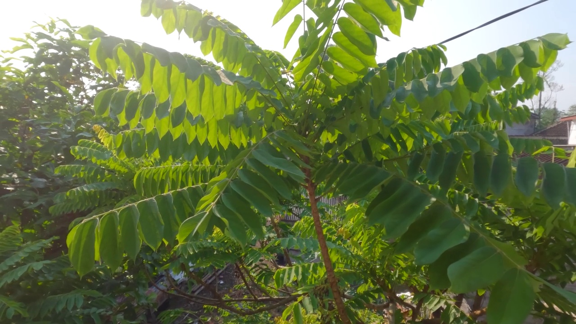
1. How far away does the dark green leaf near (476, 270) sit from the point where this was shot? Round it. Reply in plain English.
From the viewpoint of this photo, the dark green leaf near (476, 270) is 50 cm away.
